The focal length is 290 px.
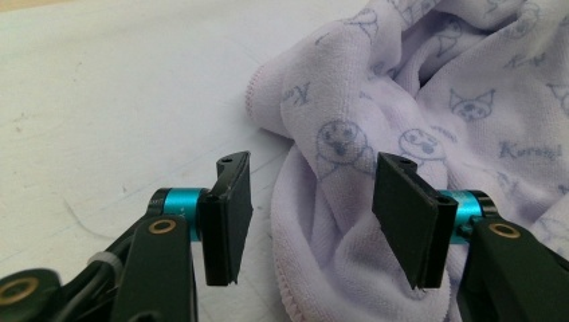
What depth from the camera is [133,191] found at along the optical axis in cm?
14.0

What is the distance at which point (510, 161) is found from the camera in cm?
16.1

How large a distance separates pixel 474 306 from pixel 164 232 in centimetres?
7.3

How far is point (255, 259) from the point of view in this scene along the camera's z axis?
0.410ft

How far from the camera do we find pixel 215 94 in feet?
0.63

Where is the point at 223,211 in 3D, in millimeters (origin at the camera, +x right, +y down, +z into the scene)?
(-15, 12, 71)

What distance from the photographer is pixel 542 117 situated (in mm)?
160

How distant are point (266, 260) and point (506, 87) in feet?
0.55

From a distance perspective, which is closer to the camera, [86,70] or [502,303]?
[502,303]

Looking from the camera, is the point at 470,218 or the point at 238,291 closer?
the point at 470,218

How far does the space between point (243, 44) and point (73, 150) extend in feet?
0.47

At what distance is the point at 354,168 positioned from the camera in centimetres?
11.5

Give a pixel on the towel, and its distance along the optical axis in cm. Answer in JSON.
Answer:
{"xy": [415, 120], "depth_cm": 15.6}

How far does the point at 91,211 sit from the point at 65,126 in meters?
0.06

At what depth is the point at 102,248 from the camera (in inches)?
4.78

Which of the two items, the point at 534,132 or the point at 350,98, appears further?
the point at 534,132

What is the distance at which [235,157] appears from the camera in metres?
0.10

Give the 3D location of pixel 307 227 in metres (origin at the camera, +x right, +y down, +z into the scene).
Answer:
(0.010, 0.028, 0.123)
